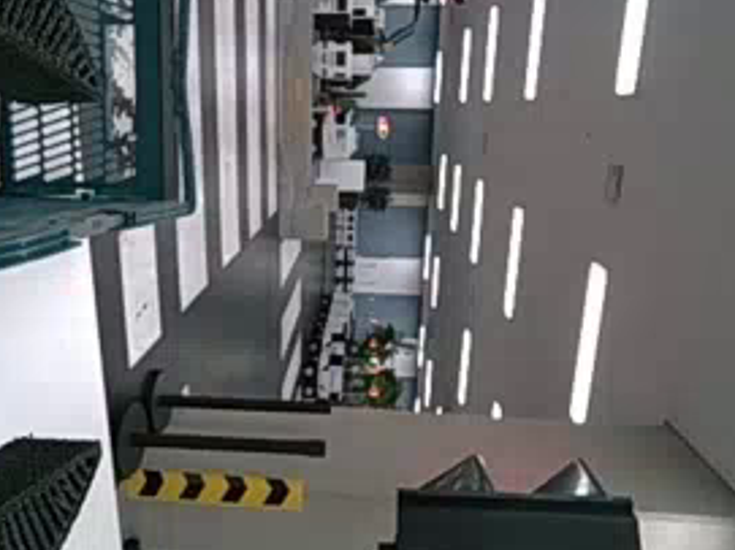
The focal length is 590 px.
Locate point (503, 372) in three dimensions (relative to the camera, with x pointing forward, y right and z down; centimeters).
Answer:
(695.6, 154.7, 112.9)

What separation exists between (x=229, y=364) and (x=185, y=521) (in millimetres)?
1929

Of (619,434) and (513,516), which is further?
(619,434)

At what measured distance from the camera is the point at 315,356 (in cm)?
982.2

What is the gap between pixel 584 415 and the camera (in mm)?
4421

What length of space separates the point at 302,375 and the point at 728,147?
7474 millimetres

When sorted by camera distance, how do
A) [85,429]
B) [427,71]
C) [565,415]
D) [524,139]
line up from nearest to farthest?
[85,429]
[565,415]
[524,139]
[427,71]

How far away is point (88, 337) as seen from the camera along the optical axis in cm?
62.2

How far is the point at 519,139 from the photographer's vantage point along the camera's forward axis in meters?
6.70

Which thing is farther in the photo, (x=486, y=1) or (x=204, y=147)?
(x=486, y=1)

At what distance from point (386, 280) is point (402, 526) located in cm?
946.8

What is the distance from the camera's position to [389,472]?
272.4 cm

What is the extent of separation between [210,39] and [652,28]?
2.68 m

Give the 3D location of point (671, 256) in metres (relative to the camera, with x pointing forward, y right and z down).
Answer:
(3.339, 1.647, -0.105)

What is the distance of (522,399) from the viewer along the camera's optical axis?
241.34 inches

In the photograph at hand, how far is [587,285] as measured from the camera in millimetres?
4530

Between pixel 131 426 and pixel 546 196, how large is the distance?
4.36m

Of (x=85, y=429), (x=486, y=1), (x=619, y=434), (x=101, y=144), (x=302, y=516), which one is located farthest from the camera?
(x=486, y=1)

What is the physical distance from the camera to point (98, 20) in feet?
1.43

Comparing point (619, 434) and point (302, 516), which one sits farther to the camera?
point (619, 434)

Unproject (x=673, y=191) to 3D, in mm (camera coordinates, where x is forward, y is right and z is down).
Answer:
(3324, 1657, -459)

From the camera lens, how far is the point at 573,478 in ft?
6.58

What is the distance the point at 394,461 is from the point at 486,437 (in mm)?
541
